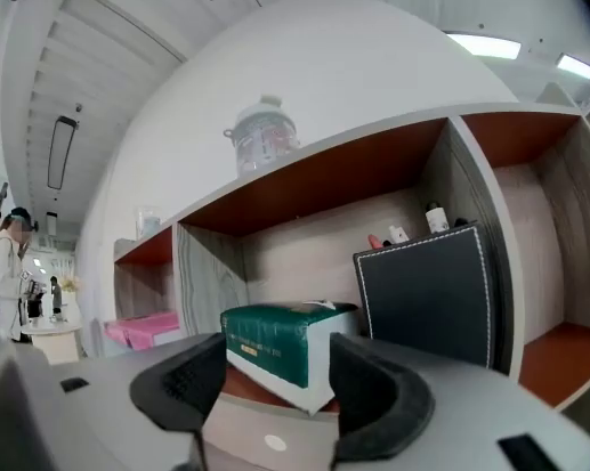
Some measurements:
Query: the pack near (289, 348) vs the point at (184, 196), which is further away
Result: the point at (184, 196)
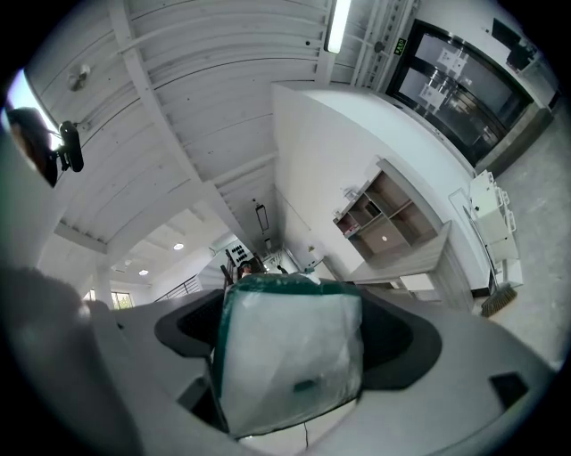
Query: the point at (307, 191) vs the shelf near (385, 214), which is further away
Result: the point at (307, 191)
